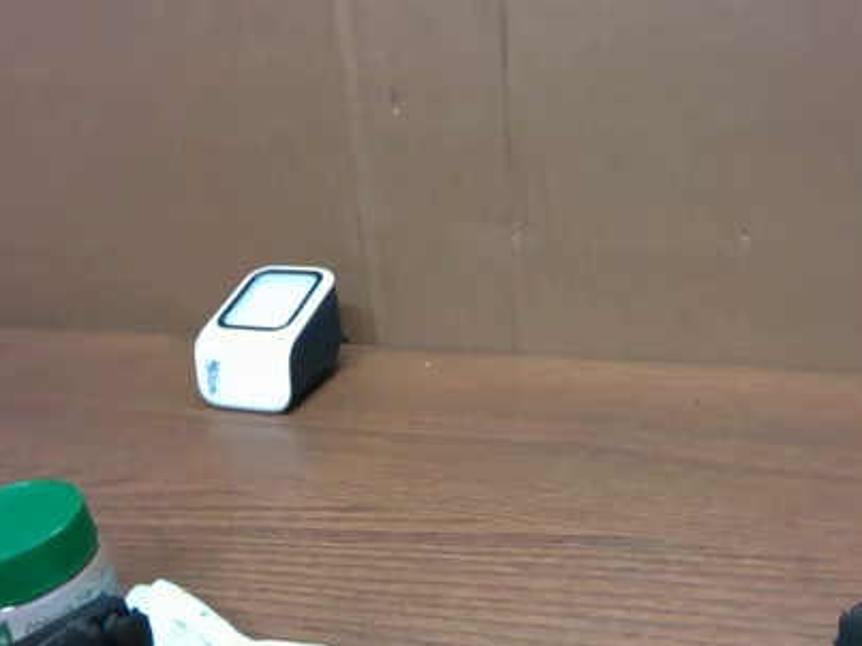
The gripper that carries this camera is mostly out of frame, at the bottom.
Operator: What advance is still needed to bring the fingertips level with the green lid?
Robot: 158 mm
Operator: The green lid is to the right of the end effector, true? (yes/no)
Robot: No
